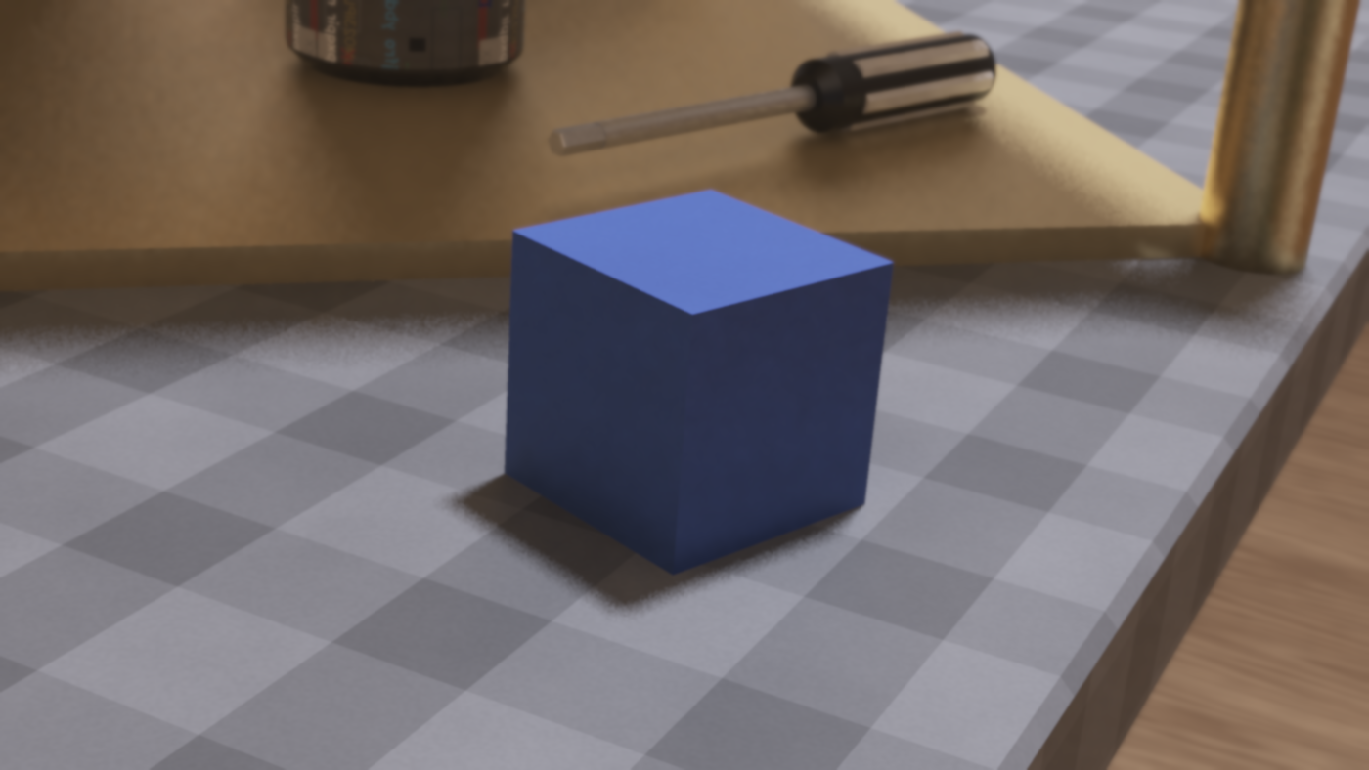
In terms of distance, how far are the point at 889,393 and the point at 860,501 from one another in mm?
41

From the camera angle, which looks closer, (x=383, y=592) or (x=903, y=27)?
(x=383, y=592)

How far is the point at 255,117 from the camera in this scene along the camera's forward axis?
388 mm

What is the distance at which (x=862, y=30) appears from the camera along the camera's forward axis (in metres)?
0.500

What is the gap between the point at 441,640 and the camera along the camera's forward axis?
22.1 cm

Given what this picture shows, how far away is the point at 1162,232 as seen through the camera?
14.35 inches

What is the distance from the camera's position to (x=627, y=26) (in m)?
0.486

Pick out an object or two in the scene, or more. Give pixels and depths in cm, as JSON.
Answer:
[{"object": "cube", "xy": [693, 373], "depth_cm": 22.9}]

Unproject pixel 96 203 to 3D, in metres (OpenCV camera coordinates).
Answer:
(-0.101, -0.031, 0.333)

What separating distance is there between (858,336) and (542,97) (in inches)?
7.36

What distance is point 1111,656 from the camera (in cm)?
23.9

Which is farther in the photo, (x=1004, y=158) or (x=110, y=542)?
(x=1004, y=158)

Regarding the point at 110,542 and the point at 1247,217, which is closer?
the point at 110,542

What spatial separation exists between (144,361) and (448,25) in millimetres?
145

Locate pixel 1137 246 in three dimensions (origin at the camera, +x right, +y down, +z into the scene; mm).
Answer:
(85, -26, 364)

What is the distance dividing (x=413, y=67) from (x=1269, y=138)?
0.579ft

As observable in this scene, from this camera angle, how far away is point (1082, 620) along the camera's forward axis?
0.773 feet

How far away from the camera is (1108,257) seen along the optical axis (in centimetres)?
36.4
